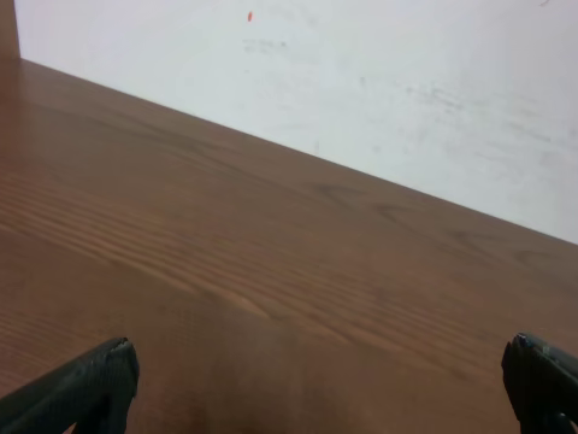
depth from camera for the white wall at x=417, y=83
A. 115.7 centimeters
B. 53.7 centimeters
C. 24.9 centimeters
B

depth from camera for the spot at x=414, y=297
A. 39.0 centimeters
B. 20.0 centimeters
A

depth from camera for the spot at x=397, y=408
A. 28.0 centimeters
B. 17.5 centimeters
A

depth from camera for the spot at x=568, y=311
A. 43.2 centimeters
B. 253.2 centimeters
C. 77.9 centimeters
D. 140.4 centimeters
A

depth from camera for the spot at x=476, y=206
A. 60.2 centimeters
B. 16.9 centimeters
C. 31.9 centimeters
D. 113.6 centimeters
A

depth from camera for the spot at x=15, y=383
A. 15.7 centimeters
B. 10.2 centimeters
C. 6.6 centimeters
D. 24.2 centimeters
D

